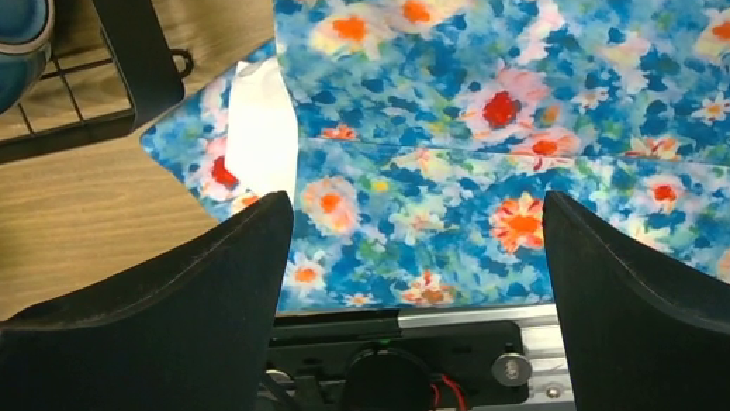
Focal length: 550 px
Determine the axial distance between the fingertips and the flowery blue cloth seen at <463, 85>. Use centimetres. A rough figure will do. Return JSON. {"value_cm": 13}
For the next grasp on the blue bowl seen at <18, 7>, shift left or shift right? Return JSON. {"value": "left"}
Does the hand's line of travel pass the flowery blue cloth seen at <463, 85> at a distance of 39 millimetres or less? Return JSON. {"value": false}
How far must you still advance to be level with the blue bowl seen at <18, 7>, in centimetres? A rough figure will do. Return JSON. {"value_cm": 14}
